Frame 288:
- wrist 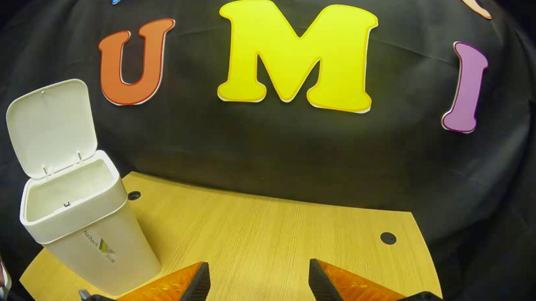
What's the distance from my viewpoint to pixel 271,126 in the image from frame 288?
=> 51.9 centimetres
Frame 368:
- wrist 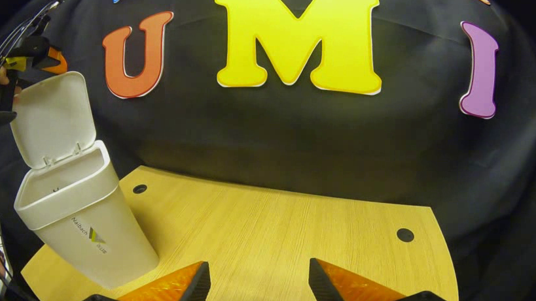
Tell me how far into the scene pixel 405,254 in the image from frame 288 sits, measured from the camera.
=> 43.1 centimetres
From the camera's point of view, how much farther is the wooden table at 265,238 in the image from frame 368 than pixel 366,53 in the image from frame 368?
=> 9.7 centimetres
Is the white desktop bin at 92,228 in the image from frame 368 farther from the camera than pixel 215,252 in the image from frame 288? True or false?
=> False
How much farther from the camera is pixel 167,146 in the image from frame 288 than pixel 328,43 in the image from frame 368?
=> 21.9 centimetres
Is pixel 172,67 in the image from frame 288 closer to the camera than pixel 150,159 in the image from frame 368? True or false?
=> True
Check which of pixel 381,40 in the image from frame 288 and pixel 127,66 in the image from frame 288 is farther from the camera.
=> Pixel 127,66 in the image from frame 288
